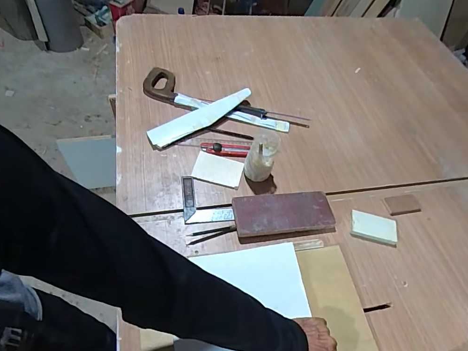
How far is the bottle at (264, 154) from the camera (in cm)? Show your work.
Edges: (268, 132), (253, 182)
Real size ≈ 11.6 cm
Size in pixels = √((268 - 253)² + (182 - 132)²) = 52 px
Focal length ≈ 290 px
Depth = focal length · real size / size in pixels = 290 · 11.6 / 52 = 64.7 cm
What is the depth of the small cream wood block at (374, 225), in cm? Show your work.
Edges: (351, 222), (397, 233)
Real size ≈ 10.3 cm
Size in pixels = √((397 - 351)² + (233 - 222)²) = 47 px
Depth = focal length · real size / size in pixels = 290 · 10.3 / 47 = 63.6 cm
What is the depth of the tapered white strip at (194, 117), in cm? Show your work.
Edges: (149, 141), (250, 95)
Real size ≈ 28.2 cm
Size in pixels = √((250 - 149)² + (141 - 95)²) = 111 px
Depth = focal length · real size / size in pixels = 290 · 28.2 / 111 = 73.7 cm
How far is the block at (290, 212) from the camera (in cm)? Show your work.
Edges: (234, 217), (331, 209)
Real size ≈ 20.7 cm
Size in pixels = √((331 - 234)² + (217 - 209)²) = 97 px
Depth = focal length · real size / size in pixels = 290 · 20.7 / 97 = 61.9 cm
